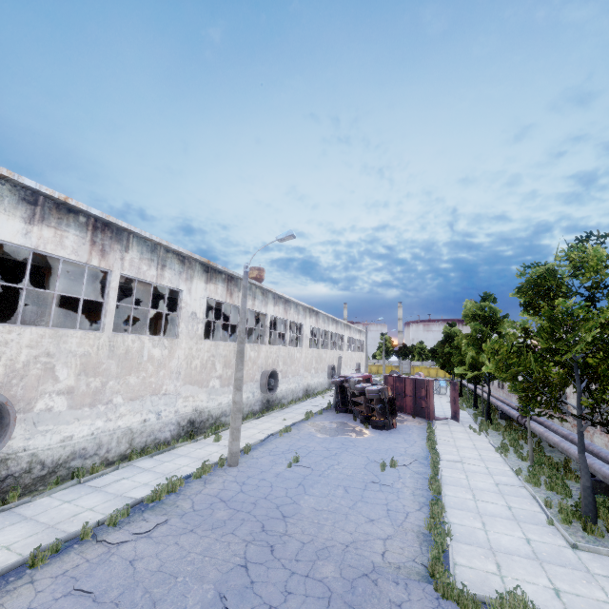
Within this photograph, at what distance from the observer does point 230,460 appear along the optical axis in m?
12.9

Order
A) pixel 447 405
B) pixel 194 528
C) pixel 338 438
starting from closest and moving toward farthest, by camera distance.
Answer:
pixel 194 528 < pixel 338 438 < pixel 447 405

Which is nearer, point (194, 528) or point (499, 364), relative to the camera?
point (194, 528)

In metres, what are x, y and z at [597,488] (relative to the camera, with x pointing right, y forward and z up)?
(11.02, 11.47, -6.94)

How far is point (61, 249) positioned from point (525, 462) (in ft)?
72.6

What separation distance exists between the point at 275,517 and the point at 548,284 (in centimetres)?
1174

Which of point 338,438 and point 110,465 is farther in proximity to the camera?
point 338,438

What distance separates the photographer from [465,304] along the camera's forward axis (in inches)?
977

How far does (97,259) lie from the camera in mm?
12297

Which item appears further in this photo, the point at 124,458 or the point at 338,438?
the point at 338,438

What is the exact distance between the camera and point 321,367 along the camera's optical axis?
126 feet

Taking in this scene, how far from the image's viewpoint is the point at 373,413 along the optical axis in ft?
71.7

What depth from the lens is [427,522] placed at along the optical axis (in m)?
8.71

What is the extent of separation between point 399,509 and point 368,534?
1926 mm

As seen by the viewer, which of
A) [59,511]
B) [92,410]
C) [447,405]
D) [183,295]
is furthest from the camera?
[447,405]

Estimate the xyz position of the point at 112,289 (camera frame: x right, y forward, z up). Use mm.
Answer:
(-8102, 12867, 623)

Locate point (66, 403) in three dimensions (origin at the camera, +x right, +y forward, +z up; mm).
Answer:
(-8684, 11094, -3623)

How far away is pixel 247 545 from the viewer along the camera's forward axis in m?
7.71

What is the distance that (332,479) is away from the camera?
12.0 meters

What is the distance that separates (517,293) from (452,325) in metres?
52.1

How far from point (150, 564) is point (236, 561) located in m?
1.91

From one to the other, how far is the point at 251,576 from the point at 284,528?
1972mm

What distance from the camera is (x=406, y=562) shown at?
23.9 feet
